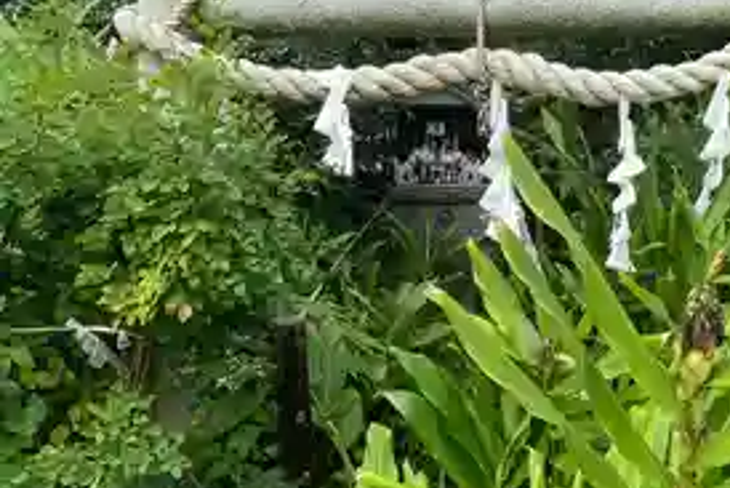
From the viewpoint of this photo, the rope tassel @ [624, 193] is 3.66 m away.
As far as I can tell, the point at [30, 185] is 2.96 m from the camera.
From the viewpoint of this photo, the shimenawa rope @ [510, 62] is 3.66 m away.
The point at [233, 342] sits 3.16 m from the camera.
From where the picture was taken, the point at [241, 9] is about 3.79 m away.
The straight-line distance between the shimenawa rope @ [510, 62] and the rope tassel @ [624, 193] is 0.42 m.
Measured from the camera, the point at [289, 358] is 3.28 m away.
